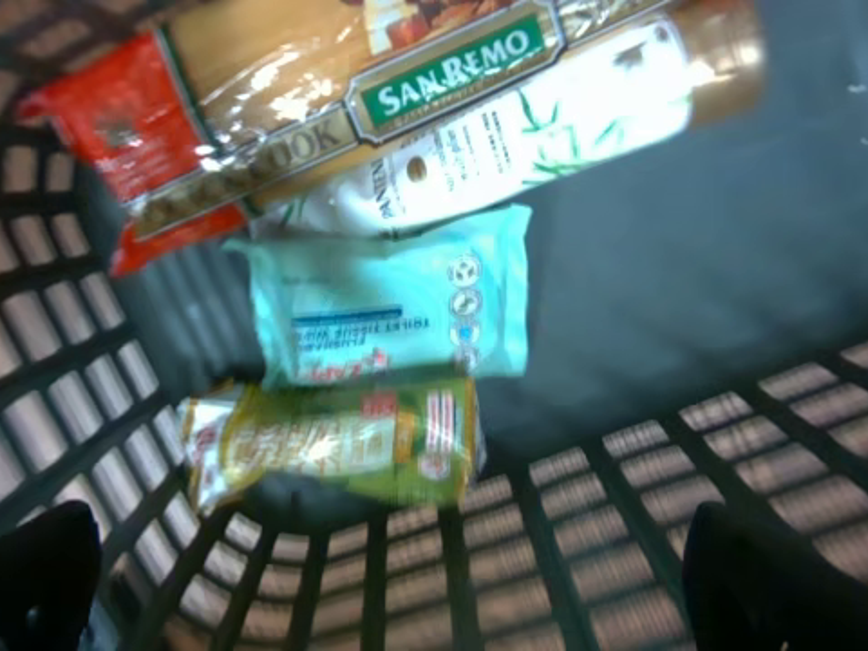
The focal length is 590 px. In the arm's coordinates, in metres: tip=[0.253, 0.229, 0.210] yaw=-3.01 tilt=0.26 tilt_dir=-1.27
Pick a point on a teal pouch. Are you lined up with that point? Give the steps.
Teal pouch: pixel (371, 306)
Where the gripper would land: (395, 330)
Offset right in the picture ≈ -0.011 m
Offset up in the picture ≈ 0.010 m
Picture right, in the arm's axes = (cos(yaw), sin(yaw)) = (cos(-3.01), sin(-3.01)) = (-0.991, -0.131)
Picture up, in the arm's axes = (-sin(yaw), cos(yaw)) = (0.131, -0.991)
Move = offset right × picture right + offset up × picture up = -0.011 × (-0.991, -0.131) + 0.010 × (0.131, -0.991) = (0.012, -0.008) m
Target = tip + move = (0.253, 0.229) + (0.012, -0.008) = (0.265, 0.221) m
Distance to move = √(0.012² + (-0.008)²) = 0.014 m
Lined up (within 0.02 m)? 0.014 < 0.02, so yes
